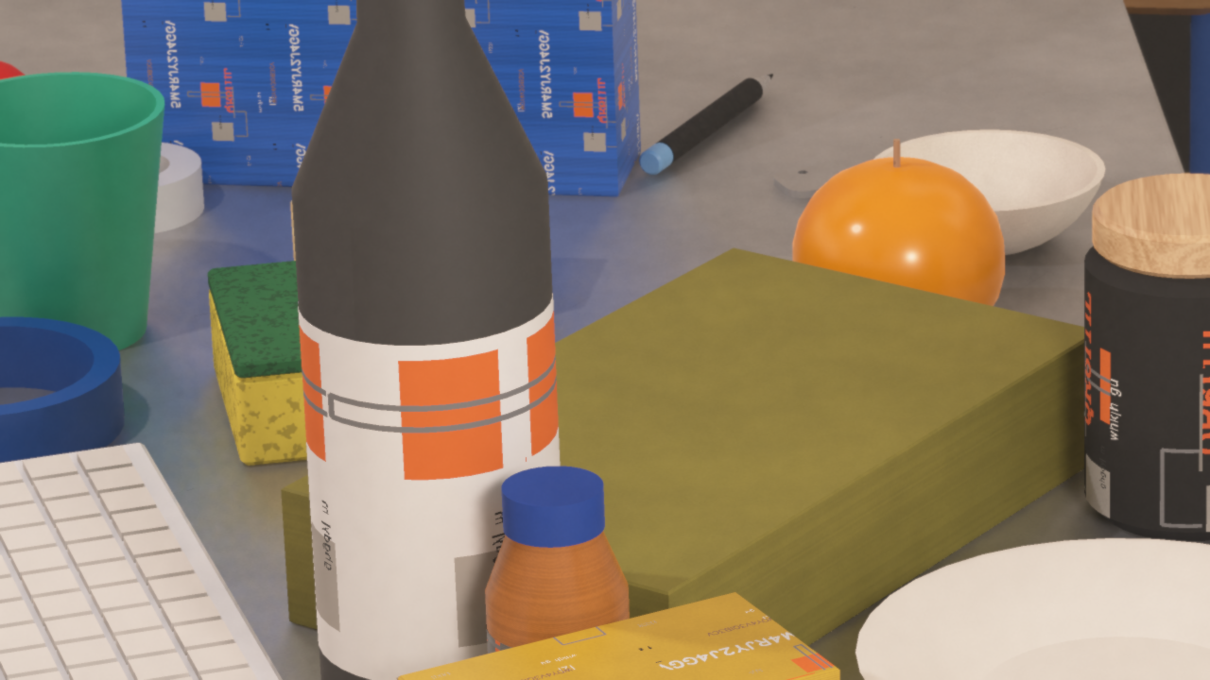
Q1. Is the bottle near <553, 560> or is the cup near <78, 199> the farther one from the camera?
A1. Of the bottle near <553, 560> and the cup near <78, 199>, the camera is farther from the cup.

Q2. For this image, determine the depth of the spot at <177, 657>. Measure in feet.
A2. In this image, the depth of the spot at <177, 657> is roughly 5.4 ft.

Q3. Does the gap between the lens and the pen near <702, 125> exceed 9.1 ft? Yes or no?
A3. No

